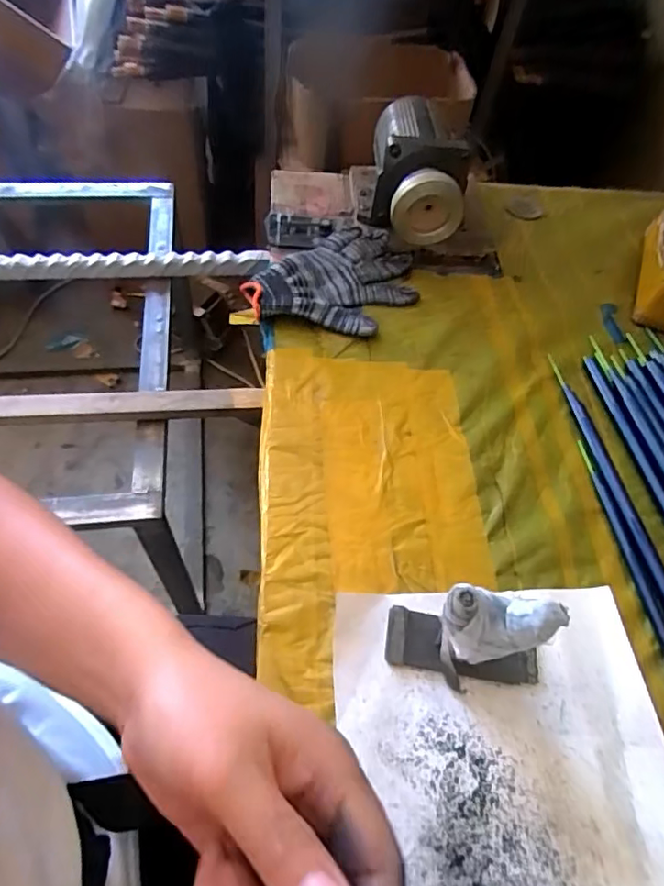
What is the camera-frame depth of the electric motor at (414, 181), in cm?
61.8
